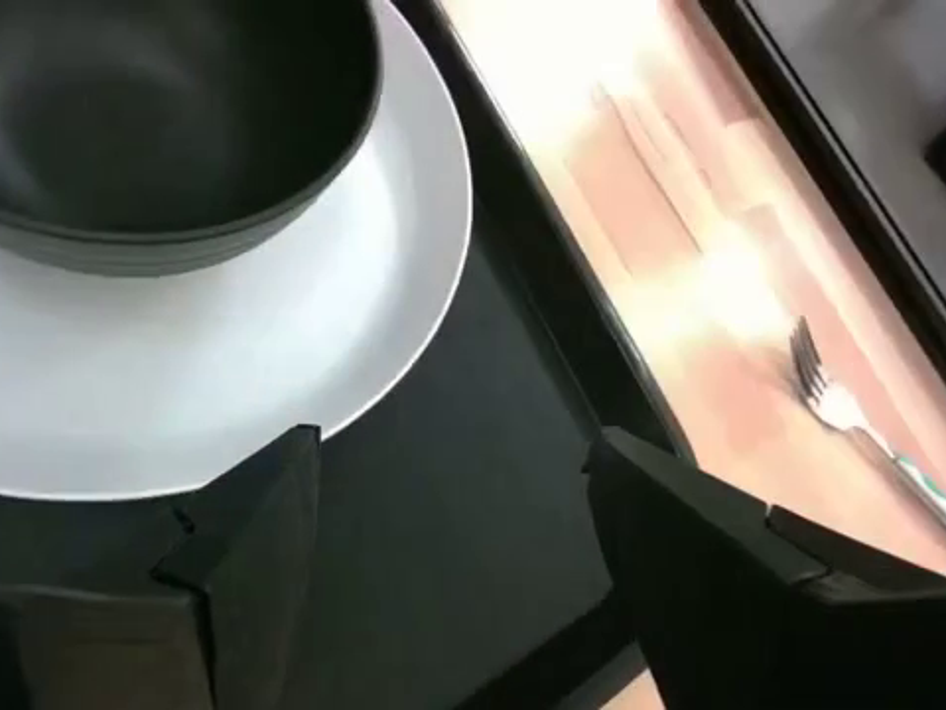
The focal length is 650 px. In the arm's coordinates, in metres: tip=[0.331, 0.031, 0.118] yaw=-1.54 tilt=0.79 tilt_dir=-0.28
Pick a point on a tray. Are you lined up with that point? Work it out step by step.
Tray: pixel (432, 574)
Spot straight below the gripper: (328, 541)
Error right in the image ~ 0.040 m
Error up in the image ~ -0.010 m
Image right, in the arm's axes = (cos(yaw), sin(yaw)) = (cos(-1.54), sin(-1.54)) = (0.031, -1.000)
Image up, in the arm's axes = (-sin(yaw), cos(yaw)) = (1.000, 0.031)
Move = error right * image right + error up * image up = 0.040 * (0.031, -1.000) + (-0.010) * (1.000, 0.031) = (-0.009, -0.040) m
New position = tip + move = (0.331, 0.031) + (-0.009, -0.040) = (0.322, -0.009) m
Distance to move = sqrt((-0.009)**2 + (-0.040)**2) = 0.041 m
Lined up (within 0.02 m)? 0.041 >= 0.02, so no
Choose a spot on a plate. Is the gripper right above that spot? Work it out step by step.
Plate: pixel (119, 375)
Spot straight below the gripper: (328, 541)
Error right in the image ~ -0.075 m
Error up in the image ~ 0.050 m
Image right, in the arm's axes = (cos(yaw), sin(yaw)) = (cos(-1.54), sin(-1.54)) = (0.031, -1.000)
Image up, in the arm's axes = (-sin(yaw), cos(yaw)) = (1.000, 0.031)
Move = error right * image right + error up * image up = -0.075 * (0.031, -1.000) + 0.050 * (1.000, 0.031) = (0.048, 0.077) m
New position = tip + move = (0.331, 0.031) + (0.048, 0.077) = (0.379, 0.108) m
Distance to move = sqrt(0.048**2 + 0.077**2) = 0.091 m
Lined up (within 0.02 m)? 0.091 >= 0.02, so no
